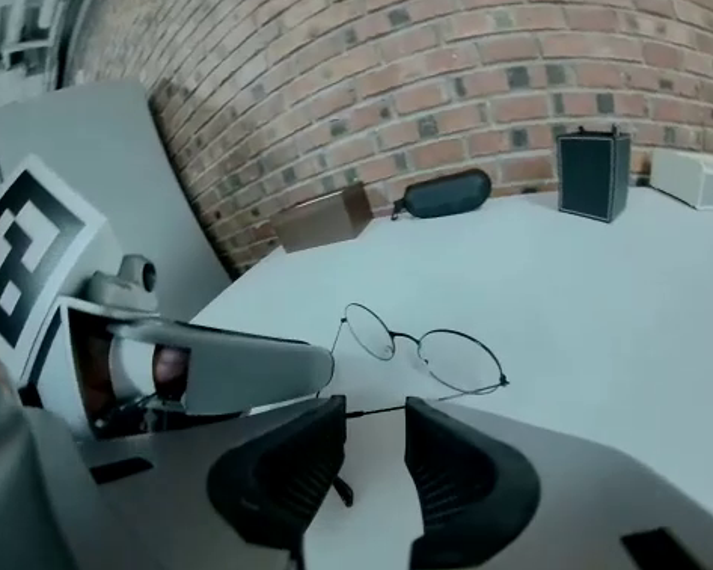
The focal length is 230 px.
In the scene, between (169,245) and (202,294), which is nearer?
(169,245)

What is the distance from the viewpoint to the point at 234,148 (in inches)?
22.21

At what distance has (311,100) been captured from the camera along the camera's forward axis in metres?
0.43

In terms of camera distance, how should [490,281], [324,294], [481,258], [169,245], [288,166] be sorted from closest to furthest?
[490,281] < [481,258] < [324,294] < [288,166] < [169,245]

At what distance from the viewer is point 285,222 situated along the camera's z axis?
1.619ft

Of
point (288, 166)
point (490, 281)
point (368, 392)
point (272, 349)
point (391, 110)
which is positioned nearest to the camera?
point (272, 349)

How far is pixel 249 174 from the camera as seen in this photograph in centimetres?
59.9

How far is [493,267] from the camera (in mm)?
229

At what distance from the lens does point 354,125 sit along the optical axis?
0.44 m

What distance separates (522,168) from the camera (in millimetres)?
365

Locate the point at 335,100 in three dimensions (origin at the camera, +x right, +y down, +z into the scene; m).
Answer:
(-0.051, -0.400, 0.417)

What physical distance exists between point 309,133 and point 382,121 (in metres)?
0.18

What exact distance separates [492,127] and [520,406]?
475mm

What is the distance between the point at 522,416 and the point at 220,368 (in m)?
0.16

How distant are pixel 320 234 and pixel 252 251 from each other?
1.374 feet

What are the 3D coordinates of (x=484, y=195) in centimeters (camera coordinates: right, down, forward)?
(22.0, -15.6, 34.5)

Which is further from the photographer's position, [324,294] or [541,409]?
[324,294]

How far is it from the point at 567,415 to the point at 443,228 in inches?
12.59

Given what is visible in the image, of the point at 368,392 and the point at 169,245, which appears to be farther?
the point at 169,245

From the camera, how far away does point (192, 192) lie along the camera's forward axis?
2.358ft

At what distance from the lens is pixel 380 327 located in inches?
8.67

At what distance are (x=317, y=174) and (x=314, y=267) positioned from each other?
27.7 cm

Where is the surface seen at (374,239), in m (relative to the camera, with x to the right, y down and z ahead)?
(0.034, -0.087, 0.425)
